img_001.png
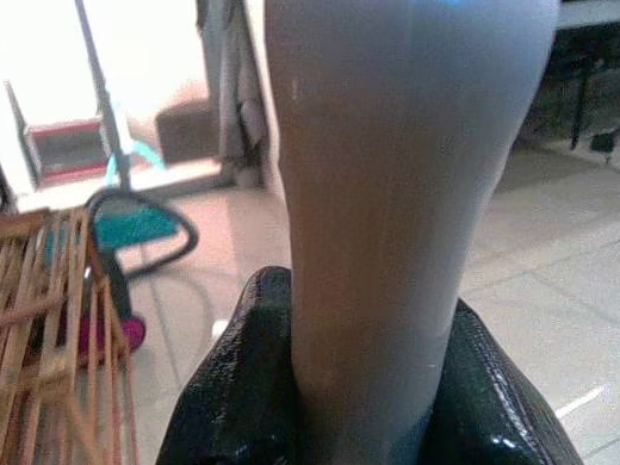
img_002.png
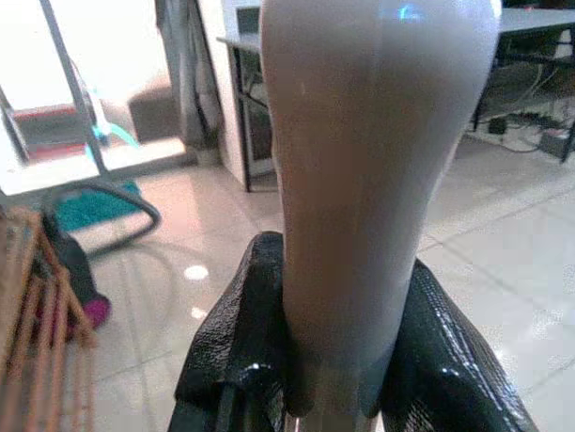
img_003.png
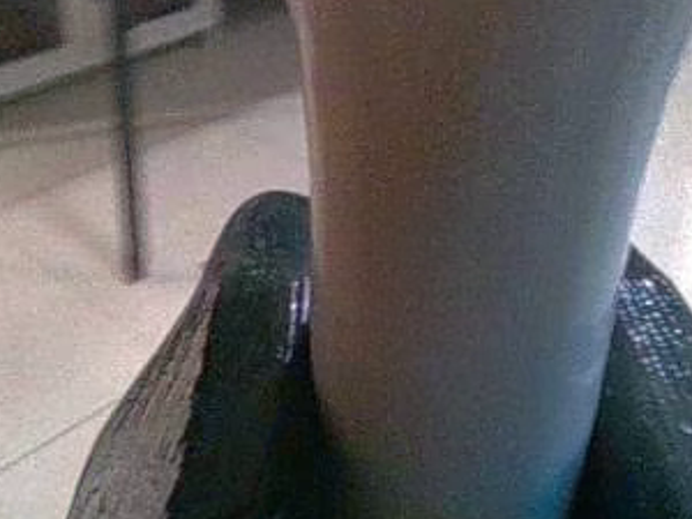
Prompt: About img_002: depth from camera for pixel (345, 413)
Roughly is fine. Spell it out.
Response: three inches

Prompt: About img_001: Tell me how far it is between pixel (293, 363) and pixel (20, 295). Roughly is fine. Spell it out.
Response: thirty-one inches

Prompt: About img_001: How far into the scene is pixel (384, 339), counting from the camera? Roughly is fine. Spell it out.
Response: two inches

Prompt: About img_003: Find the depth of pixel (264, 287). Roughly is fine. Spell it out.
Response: three inches

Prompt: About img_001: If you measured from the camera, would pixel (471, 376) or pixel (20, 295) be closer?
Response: pixel (471, 376)

